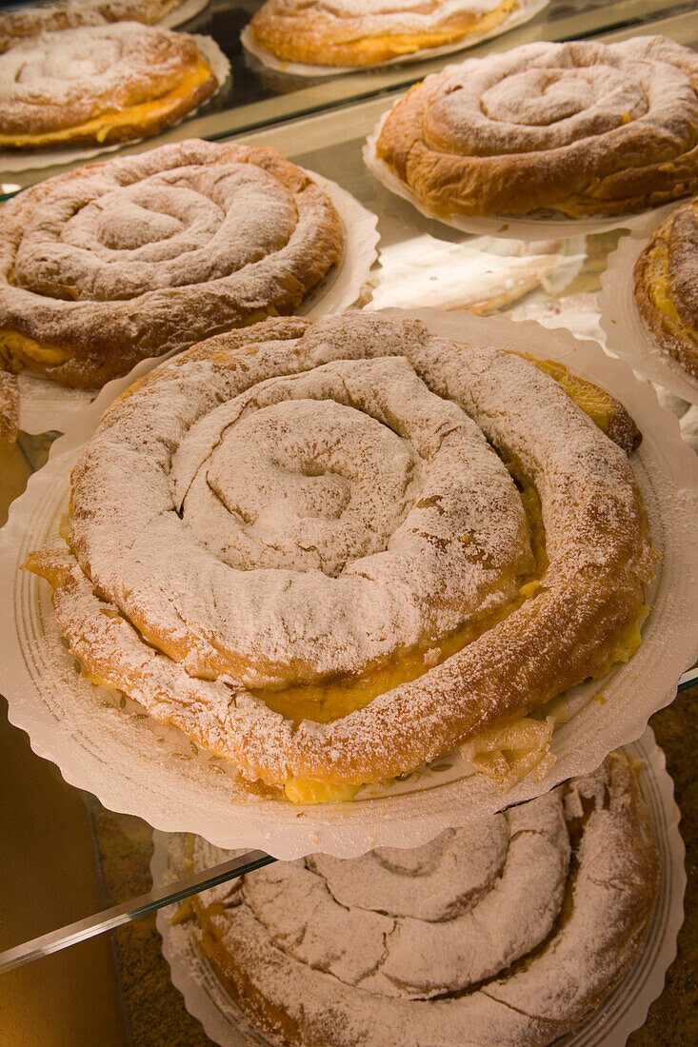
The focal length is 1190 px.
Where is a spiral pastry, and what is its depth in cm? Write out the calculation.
Location: (350, 543)
Edge pixels: (31, 568), (644, 523)
Span in pixels = √((644 - 31)² + (568 - 523)²) = 615 px
True span ≈ 24.0 cm
Depth = focal length · true span / span in pixels = 1190 · 24.0 / 615 = 46.4 cm
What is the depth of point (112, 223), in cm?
63.9
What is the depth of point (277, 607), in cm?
43.8
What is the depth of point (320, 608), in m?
0.439
